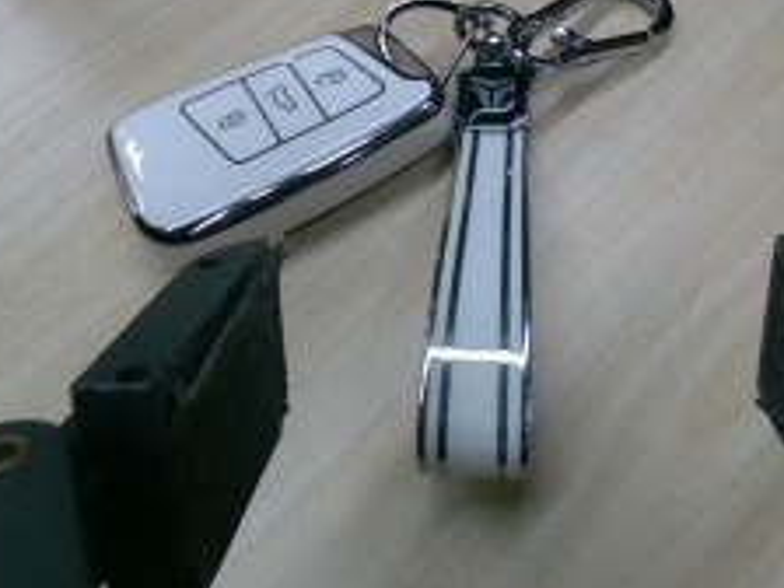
**Question:** If the items were listed from top to bottom as they appear in the image, would the white car key fob come after the silver carabiner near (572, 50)?
**Answer:** yes

**Question:** Suppose the picture is reflected across a vertical line. Would the silver carabiner then sit to the left or right of the white car key fob?
**Answer:** left

**Question:** An arrow drawn on the photo from the white car key fob to the silver carabiner points which way horizontally, left or right?
**Answer:** right

**Question:** If you rotated this photo by 180 degrees, would the silver carabiner be the higher of the two, compared with the white car key fob?
**Answer:** no

